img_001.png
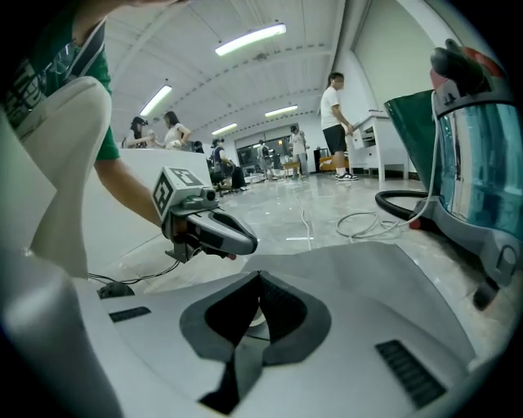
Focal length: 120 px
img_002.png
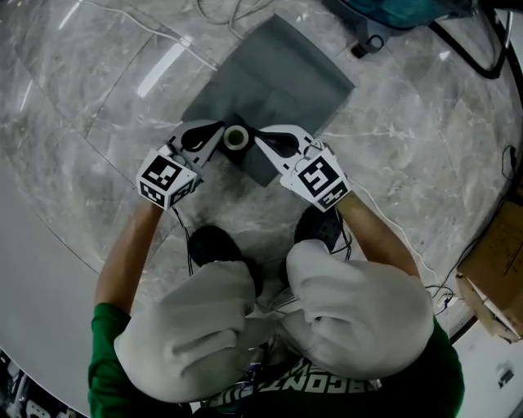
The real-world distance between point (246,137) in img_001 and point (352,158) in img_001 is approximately 15.6 ft.
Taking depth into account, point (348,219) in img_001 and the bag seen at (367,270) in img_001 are 0.9 ft apart.
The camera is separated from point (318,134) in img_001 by 14.8 ft.
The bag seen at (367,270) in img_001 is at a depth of 0.6 ft.
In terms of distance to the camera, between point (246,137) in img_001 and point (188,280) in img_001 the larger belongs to point (246,137) in img_001.
